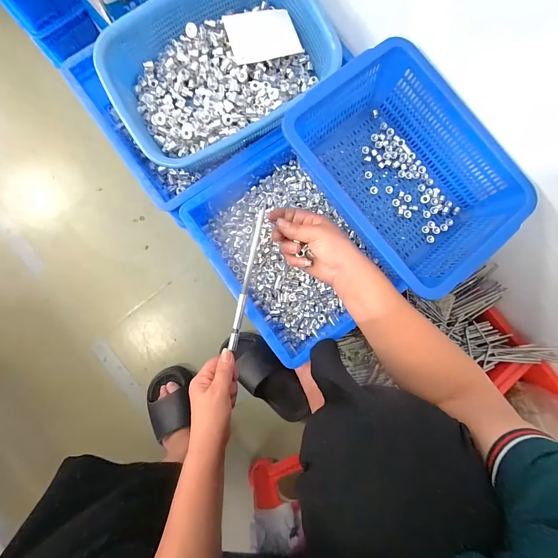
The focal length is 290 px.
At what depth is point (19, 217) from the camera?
77.8 cm

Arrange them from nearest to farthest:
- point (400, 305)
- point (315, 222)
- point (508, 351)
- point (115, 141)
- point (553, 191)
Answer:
1. point (400, 305)
2. point (315, 222)
3. point (115, 141)
4. point (553, 191)
5. point (508, 351)

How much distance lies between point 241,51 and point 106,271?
1.974ft

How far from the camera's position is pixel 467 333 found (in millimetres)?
618

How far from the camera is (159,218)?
0.77 meters

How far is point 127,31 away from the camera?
44.8cm

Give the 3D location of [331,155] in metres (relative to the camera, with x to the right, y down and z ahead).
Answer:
(0.087, -0.203, 0.477)

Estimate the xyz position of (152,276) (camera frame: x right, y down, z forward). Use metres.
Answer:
(-0.329, -0.006, 0.751)

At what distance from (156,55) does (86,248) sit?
51.3cm

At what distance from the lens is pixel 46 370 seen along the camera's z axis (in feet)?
2.44

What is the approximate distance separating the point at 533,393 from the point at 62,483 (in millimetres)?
931

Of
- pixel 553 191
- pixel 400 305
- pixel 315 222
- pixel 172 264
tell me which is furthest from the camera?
pixel 172 264

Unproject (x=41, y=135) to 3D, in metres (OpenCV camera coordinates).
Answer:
(-0.674, -0.406, 0.821)

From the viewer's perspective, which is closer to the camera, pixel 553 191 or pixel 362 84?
pixel 362 84

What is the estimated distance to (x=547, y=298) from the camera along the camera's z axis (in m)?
0.50

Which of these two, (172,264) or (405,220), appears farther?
(172,264)

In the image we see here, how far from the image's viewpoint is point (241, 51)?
1.548ft

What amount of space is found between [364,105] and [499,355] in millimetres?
568

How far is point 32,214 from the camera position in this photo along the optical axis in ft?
2.56

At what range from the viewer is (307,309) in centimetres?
47.5

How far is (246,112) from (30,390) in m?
0.84

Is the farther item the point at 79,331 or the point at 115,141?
the point at 79,331

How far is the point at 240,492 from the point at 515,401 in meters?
0.67
